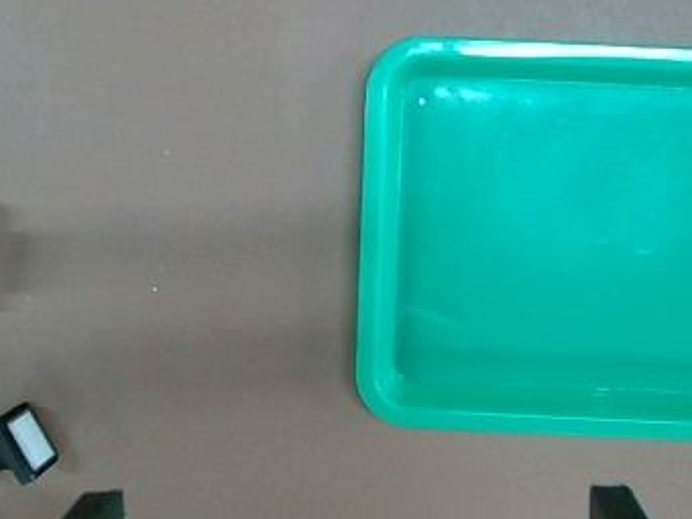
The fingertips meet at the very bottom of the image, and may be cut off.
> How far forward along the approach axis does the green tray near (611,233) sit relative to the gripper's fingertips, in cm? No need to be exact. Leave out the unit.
38
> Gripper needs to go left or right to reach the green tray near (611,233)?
right
